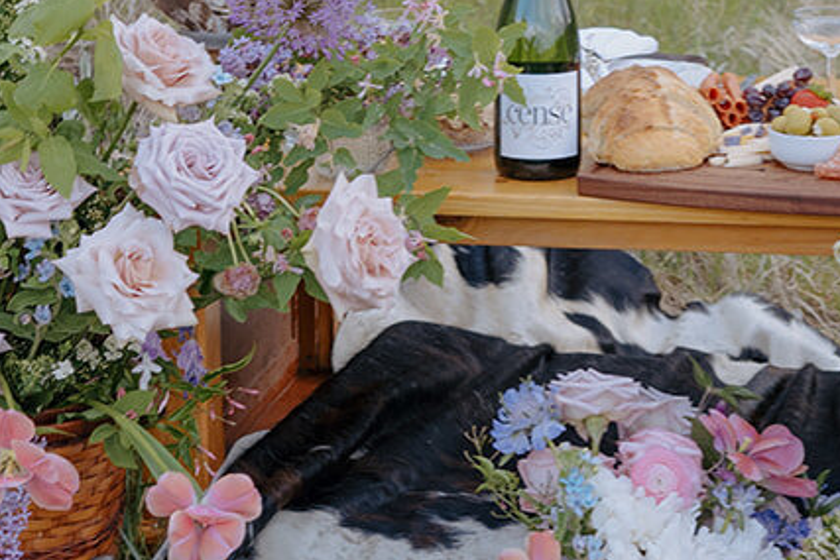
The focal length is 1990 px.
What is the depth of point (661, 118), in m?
2.986
